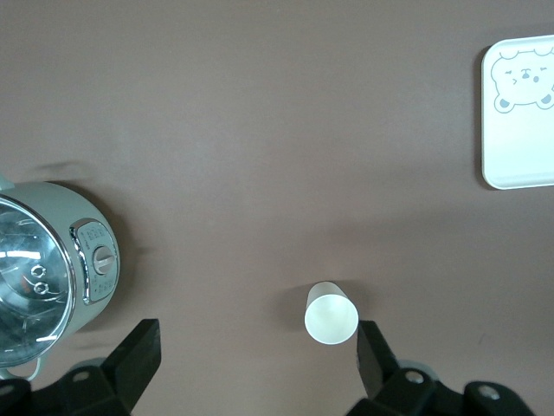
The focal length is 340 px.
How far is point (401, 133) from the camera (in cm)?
52.4
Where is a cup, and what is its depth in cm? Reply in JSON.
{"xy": [330, 316], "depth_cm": 48.1}
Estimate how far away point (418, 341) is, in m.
0.572
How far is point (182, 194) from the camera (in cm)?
54.8
